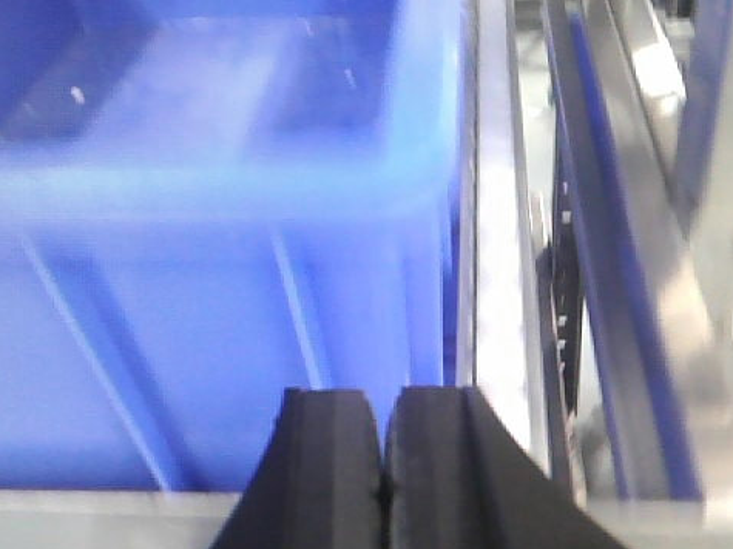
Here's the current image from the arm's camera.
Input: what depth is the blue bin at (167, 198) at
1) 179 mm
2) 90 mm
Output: 1) 179 mm
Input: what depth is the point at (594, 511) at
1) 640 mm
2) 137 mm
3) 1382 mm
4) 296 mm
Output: 4) 296 mm
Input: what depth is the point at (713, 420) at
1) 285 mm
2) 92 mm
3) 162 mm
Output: 1) 285 mm
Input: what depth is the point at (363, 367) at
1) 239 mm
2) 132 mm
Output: 1) 239 mm
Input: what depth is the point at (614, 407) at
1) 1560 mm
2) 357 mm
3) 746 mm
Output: 2) 357 mm
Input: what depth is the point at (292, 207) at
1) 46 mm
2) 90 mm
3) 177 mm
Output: 3) 177 mm
